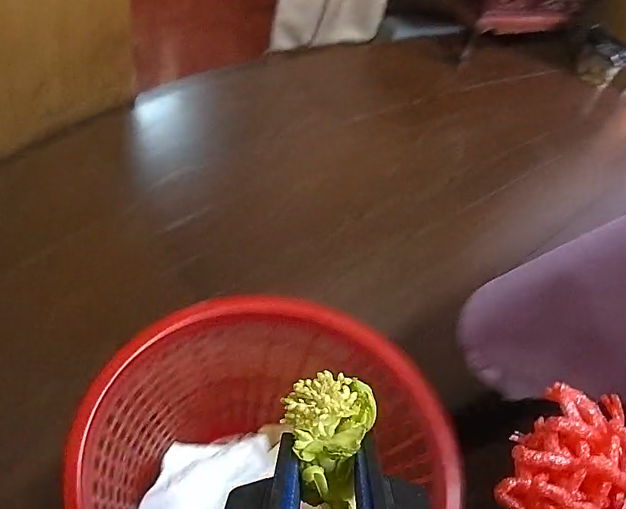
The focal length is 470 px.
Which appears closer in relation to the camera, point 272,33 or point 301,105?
point 301,105

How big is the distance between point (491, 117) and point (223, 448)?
1.49 meters

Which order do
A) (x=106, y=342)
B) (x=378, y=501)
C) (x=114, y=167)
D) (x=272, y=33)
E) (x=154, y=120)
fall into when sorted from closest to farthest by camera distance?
(x=378, y=501), (x=106, y=342), (x=114, y=167), (x=154, y=120), (x=272, y=33)

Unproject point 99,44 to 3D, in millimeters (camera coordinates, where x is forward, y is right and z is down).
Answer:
(1166, -619, -638)

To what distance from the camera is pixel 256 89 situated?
4.661 ft

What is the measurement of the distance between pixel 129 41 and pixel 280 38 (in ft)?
2.14

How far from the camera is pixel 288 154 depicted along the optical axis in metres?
1.21

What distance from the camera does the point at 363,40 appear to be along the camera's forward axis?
175.6cm

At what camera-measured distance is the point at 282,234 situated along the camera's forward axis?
40.66 inches

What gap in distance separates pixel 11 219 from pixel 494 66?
179.0 centimetres

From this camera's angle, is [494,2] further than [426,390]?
Yes

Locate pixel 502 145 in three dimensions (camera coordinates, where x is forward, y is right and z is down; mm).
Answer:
(1386, 602, -370)

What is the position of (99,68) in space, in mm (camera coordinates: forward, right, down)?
(1222, -639, -585)

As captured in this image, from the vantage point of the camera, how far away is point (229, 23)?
1.82m

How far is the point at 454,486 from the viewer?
0.22 m

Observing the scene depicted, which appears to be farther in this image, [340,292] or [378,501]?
[340,292]

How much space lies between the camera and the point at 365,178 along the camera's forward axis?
1186 millimetres

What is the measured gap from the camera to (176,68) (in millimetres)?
1542

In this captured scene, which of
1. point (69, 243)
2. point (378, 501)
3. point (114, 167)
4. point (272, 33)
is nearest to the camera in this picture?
point (378, 501)

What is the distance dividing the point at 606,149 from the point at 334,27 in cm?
118.0

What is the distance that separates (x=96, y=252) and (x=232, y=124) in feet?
1.84

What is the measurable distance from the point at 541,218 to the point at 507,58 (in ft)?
3.31

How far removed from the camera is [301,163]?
119.3 cm
